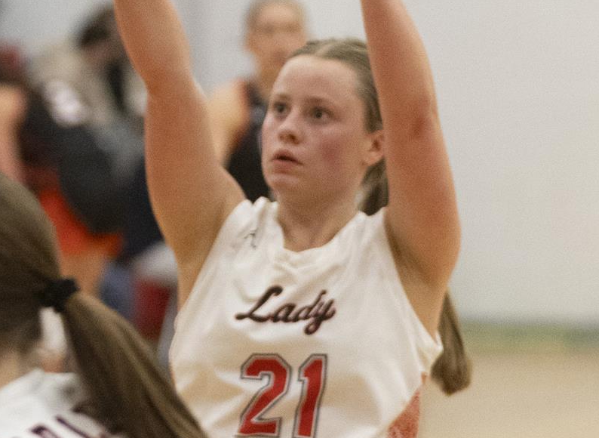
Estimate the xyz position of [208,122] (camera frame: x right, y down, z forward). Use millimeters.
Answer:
(-138, -146, 6016)

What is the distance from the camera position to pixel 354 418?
5.82 metres

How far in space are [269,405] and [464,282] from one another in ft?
69.0

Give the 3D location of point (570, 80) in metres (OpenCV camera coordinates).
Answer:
(1.77, -0.90, 25.97)

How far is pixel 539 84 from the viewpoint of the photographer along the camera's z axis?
85.5 ft

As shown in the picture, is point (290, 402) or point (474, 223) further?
point (474, 223)

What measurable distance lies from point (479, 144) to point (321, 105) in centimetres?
2034

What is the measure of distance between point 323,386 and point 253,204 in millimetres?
835

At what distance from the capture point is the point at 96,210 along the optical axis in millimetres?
16031

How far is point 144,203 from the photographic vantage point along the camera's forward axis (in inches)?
608

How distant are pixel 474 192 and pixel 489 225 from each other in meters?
0.25

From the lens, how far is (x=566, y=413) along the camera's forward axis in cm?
1996

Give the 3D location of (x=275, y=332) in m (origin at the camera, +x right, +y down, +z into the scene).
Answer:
(-0.03, 0.17, 5.82)

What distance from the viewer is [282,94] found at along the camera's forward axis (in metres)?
6.05

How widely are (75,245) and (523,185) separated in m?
10.4

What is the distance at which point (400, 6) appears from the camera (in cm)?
561

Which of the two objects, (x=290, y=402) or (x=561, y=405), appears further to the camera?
(x=561, y=405)

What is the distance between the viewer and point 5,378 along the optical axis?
12.9 feet

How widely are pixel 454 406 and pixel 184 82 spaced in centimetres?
1544

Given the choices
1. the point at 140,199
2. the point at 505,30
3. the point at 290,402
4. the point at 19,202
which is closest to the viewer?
the point at 19,202

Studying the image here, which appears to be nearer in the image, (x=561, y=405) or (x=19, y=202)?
(x=19, y=202)

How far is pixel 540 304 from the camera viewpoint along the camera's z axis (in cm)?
2649

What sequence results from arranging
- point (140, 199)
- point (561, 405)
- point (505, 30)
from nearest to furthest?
point (140, 199), point (561, 405), point (505, 30)
